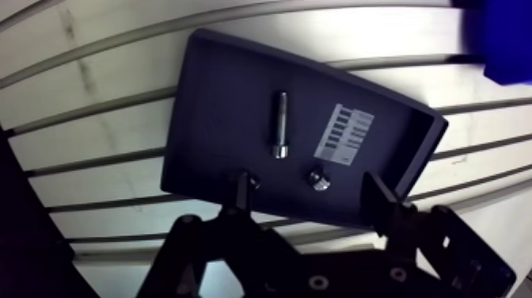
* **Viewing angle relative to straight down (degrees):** 31
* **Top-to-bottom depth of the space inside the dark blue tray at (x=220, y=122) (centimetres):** 2.4
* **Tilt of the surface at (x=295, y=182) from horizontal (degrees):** 2
